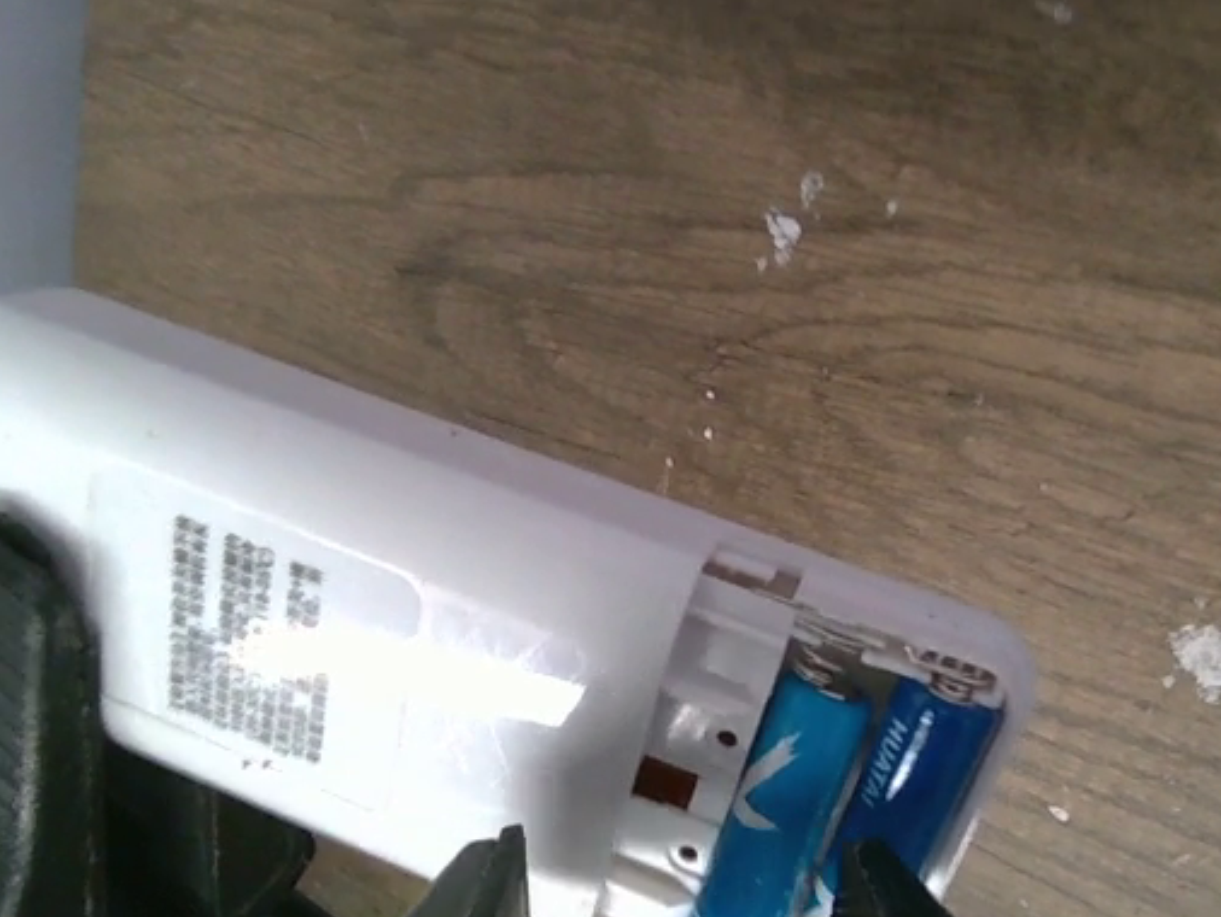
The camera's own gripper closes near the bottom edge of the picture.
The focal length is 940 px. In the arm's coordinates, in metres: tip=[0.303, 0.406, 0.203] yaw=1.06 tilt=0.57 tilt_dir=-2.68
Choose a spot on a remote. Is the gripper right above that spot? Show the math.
Remote: pixel (394, 631)
Going straight down, the gripper lands at: (745, 872)
Offset right in the image ≈ -0.033 m
Offset up in the image ≈ 0.026 m
Image right, in the arm's axes = (cos(yaw), sin(yaw)) = (cos(1.06), sin(1.06)) = (0.489, 0.872)
Image up, in the arm's axes = (-sin(yaw), cos(yaw)) = (-0.872, 0.489)
Move = offset right × image right + offset up × image up = -0.033 × (0.489, 0.872) + 0.026 × (-0.872, 0.489) = (-0.039, -0.016) m
Target = tip + move = (0.303, 0.406) + (-0.039, -0.016) = (0.264, 0.390) m
Length of the move = √((-0.039)² + (-0.016)²) = 0.042 m
Lined up (within 0.02 m)? 0.042 ≥ 0.02, so no
